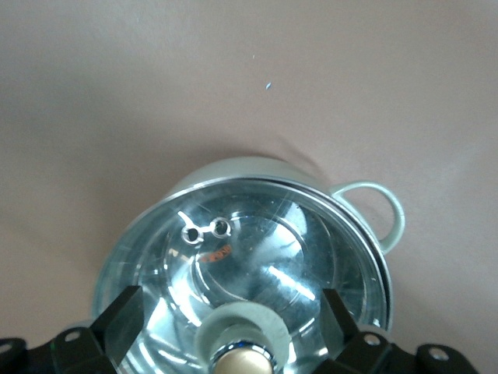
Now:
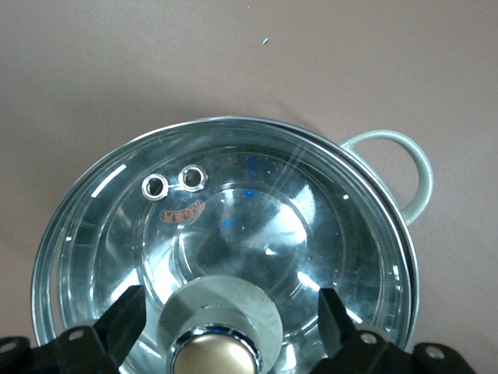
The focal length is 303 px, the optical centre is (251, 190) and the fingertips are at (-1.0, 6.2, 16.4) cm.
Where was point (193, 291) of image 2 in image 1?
[224, 314]
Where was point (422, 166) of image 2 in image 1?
[397, 210]
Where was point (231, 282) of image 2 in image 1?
[251, 306]
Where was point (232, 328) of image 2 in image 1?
[254, 342]
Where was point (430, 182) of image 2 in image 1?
[403, 221]
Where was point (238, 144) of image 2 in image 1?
[249, 190]
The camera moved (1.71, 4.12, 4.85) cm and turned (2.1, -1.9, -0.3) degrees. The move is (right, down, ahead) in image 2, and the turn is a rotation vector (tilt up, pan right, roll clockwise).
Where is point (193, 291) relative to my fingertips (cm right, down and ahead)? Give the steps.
In image 1: (224, 314)
Lens distortion: small
Corrected for the turn = (224, 314) rotated by (-2.1, 1.9, 0.3) degrees = (233, 327)
Shift in x = 233 - 193 = 40 px
Pixels from centre = 233 - 251 = -18 px
Depth = (focal length * move right - pixels from centre * move ahead) / shift = (303 * 1.71 - (-18) * 4.85) / 40 = (518.13 - (-87.3)) / 40 = 605.43 / 40 = 15.1 cm
Right of the camera = (x - centre x) * depth / focal length = (193 - 251) * 15.1 / 303 = -2.9 cm
Down from the camera = (y - centre y) * depth / focal length = (291 - 190) * 15.1 / 303 = 5.0 cm
From the fingertips = (right, down, depth) - fingertips = (-2.9, 5.0, 15.1) - (-1.0, 6.2, 16.4) = (-1.9, -1.2, -1.3) cm
Would the fingertips close on that exact spot? maybe
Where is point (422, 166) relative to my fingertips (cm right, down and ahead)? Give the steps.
In image 1: (397, 210)
Lens distortion: small
Corrected for the turn = (397, 210) rotated by (-2.1, 1.9, 0.3) degrees = (410, 222)
Shift in y = 222 - 166 = 56 px
Pixels from centre = 222 - 190 = 32 px
Depth = (focal length * move down - pixels from centre * move ahead) / shift = (303 * 4.12 - 32 * 4.85) / 56 = (1248.36 - 155.2) / 56 = 1093.16 / 56 = 19.5 cm
Right of the camera = (x - centre x) * depth / focal length = (422 - 251) * 19.5 / 303 = 11.0 cm
Down from the camera = (y - centre y) * depth / focal length = (166 - 190) * 19.5 / 303 = -1.5 cm
From the fingertips = (right, down, depth) - fingertips = (11.0, -1.5, 19.5) - (-1.0, 6.2, 16.4) = (12.0, -7.7, 3.1) cm
Would the fingertips close on that exact spot? no
